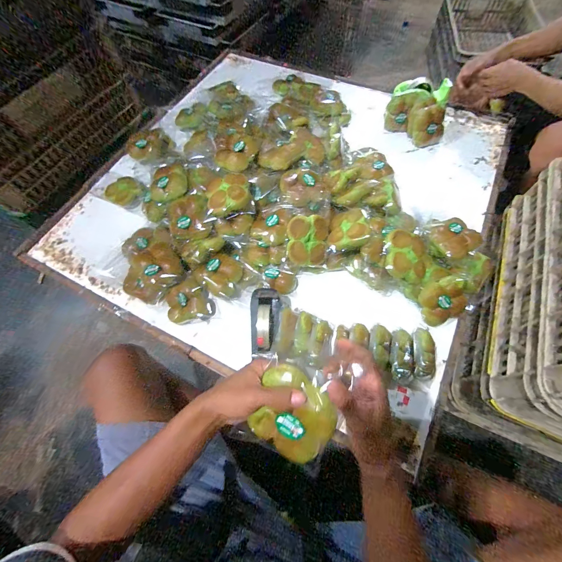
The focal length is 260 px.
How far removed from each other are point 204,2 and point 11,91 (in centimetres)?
82.2

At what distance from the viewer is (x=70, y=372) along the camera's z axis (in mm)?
888

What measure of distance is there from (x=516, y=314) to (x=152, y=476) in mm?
728

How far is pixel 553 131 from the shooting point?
69.3 centimetres

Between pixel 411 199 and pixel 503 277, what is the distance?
1.138 feet

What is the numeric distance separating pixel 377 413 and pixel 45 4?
3.869 feet

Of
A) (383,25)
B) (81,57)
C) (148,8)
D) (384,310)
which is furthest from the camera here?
(383,25)

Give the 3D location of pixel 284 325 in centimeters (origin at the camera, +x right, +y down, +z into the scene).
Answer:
(0.9, 9.9, 58.3)

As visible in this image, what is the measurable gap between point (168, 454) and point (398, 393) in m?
0.50

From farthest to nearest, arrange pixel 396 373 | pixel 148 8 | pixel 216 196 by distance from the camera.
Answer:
1. pixel 148 8
2. pixel 216 196
3. pixel 396 373

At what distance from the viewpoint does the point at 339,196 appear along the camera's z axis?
28.17 inches

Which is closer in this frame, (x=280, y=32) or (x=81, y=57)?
(x=81, y=57)

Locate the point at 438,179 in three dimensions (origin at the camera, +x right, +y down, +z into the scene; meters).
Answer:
(0.517, -0.334, 0.870)

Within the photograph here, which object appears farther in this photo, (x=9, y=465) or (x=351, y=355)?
(x=9, y=465)

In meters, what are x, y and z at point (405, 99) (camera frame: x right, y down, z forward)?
(0.413, -0.604, 0.879)

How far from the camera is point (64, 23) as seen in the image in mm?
723

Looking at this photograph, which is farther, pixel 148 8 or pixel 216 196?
pixel 148 8

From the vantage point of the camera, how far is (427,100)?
0.86 metres

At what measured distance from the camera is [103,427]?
44.2 centimetres

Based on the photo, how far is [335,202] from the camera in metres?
0.72

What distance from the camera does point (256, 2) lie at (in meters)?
1.19

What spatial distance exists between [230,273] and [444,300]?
52.5 cm

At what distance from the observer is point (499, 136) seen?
3.026 feet
